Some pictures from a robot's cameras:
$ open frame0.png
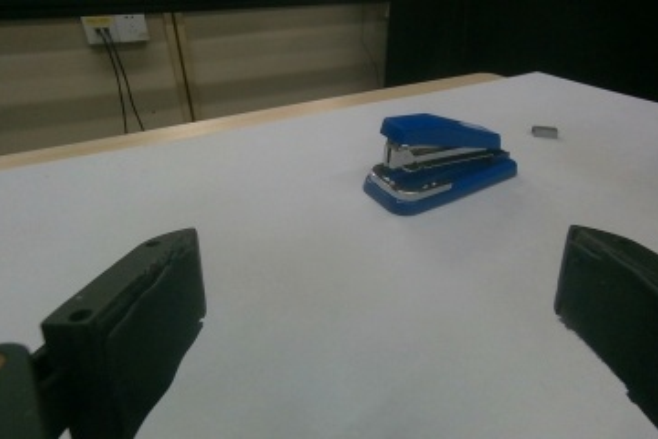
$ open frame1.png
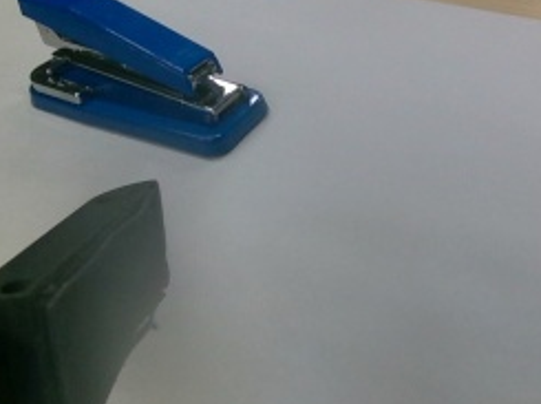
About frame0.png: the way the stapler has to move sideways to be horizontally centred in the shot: left.
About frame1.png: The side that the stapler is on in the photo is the left.
